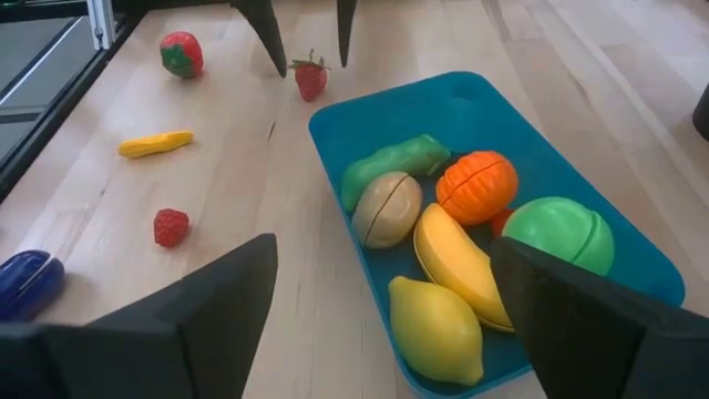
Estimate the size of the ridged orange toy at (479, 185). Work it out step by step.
True size ~ 5.0 cm
Endpoints: (446, 211), (509, 162)
Size in pixels = sqrt((509 - 446)**2 + (211 - 162)**2) = 80 px
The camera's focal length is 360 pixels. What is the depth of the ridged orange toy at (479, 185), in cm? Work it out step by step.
Depth = focal length * true size / size in pixels = 360 * 5.0 / 80 = 22.5 cm
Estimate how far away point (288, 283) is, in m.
0.246
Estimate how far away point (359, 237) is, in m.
0.229
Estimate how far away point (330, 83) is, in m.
0.385
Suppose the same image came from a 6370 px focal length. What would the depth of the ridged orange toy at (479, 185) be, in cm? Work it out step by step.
Depth = focal length * true size / size in pixels = 6370 * 5.0 / 80 = 398.1 cm
